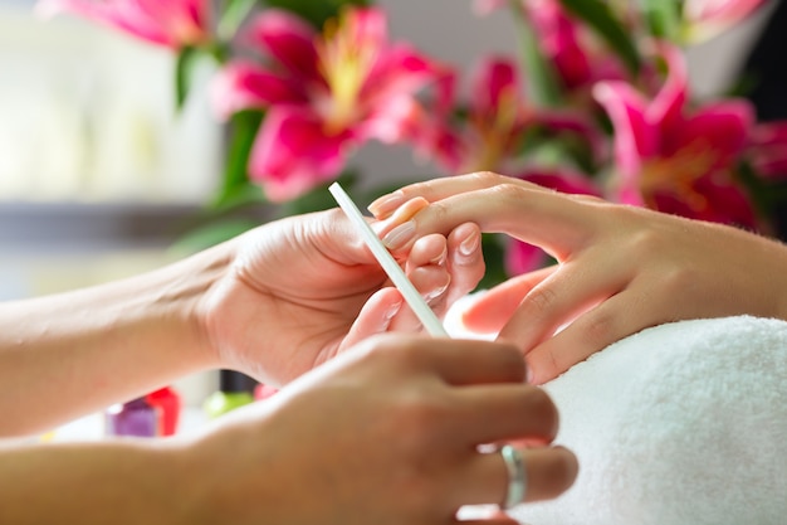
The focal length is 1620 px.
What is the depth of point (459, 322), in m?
0.811
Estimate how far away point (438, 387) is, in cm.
57.6
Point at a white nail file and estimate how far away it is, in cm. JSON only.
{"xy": [389, 263], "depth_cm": 69.6}
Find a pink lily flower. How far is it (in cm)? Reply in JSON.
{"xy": [322, 96], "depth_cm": 116.8}
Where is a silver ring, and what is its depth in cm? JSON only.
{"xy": [513, 476], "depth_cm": 57.6}
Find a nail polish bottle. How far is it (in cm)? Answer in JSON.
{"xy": [133, 419], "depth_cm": 90.2}
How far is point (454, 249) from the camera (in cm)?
75.3
